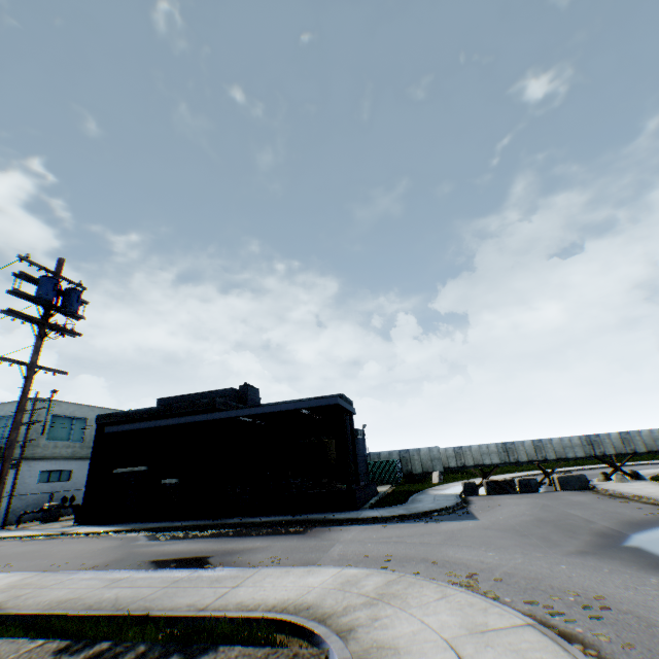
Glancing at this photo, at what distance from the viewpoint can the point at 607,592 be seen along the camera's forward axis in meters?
6.07

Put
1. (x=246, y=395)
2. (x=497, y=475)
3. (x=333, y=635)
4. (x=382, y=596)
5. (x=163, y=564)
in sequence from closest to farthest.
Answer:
(x=333, y=635) < (x=382, y=596) < (x=163, y=564) < (x=246, y=395) < (x=497, y=475)

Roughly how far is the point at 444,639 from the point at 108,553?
1446cm

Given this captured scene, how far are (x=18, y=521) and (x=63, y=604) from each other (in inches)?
1130

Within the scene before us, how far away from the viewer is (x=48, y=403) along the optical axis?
1186 inches

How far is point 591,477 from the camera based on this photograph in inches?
1036

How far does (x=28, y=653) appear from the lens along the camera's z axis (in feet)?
13.6

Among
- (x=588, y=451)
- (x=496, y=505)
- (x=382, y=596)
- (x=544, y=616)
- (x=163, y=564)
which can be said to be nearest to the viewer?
(x=544, y=616)

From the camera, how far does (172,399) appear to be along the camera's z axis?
1066 inches

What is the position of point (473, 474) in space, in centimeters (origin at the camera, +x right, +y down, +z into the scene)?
(1629, 1641, 3738)

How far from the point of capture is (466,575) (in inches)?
296

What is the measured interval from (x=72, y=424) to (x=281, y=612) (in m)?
31.9

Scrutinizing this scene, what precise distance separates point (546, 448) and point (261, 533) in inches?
1892

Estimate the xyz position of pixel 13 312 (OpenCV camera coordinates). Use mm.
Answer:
(-9488, -511, 9906)

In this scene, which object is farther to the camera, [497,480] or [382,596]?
[497,480]

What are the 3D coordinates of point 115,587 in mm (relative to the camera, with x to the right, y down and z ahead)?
(-5309, 6409, 8188)

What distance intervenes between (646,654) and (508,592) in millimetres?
2462

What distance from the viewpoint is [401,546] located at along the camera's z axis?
34.6ft

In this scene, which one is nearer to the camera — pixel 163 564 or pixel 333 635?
pixel 333 635

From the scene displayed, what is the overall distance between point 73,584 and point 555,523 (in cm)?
1519

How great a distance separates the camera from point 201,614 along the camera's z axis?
616cm

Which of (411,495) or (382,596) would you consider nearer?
(382,596)

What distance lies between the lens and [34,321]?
1066 centimetres
